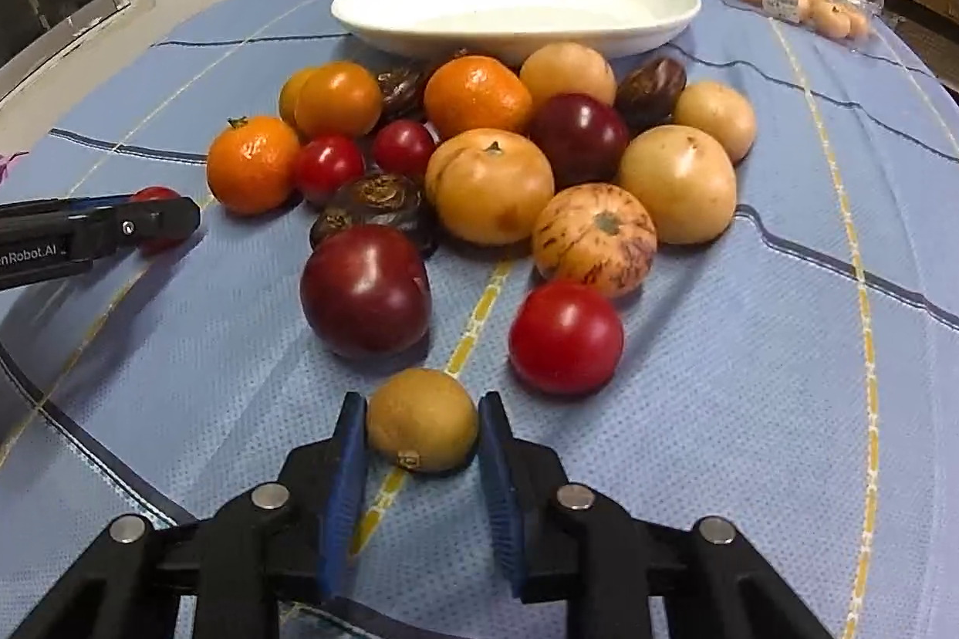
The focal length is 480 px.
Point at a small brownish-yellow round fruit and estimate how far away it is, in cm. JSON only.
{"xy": [422, 429], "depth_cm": 11.0}
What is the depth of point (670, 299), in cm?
14.1
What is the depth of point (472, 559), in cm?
10.4
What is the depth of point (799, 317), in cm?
12.9
